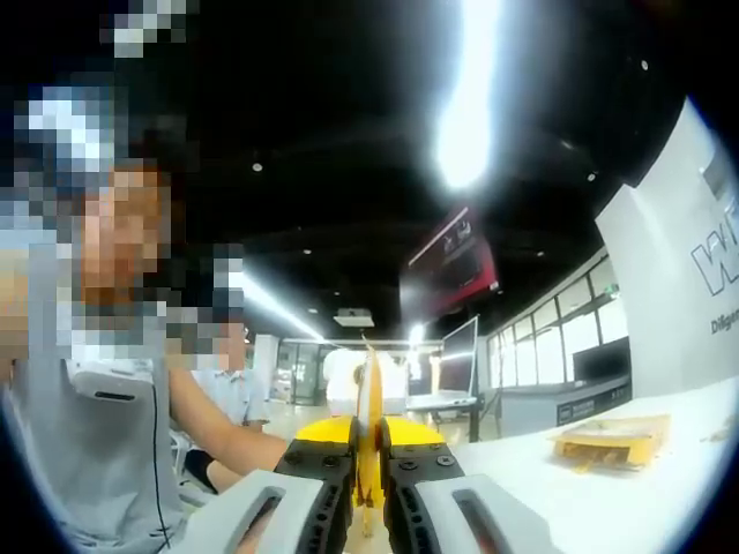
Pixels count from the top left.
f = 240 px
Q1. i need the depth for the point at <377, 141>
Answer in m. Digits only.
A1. 1.83

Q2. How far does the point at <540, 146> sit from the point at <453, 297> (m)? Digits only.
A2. 2.17

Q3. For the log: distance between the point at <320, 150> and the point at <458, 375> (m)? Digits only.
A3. 2.12

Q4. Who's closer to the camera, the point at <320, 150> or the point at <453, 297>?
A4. point at <453, 297>

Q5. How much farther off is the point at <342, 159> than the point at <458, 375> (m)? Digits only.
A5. 1.20

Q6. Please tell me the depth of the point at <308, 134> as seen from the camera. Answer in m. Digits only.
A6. 1.73

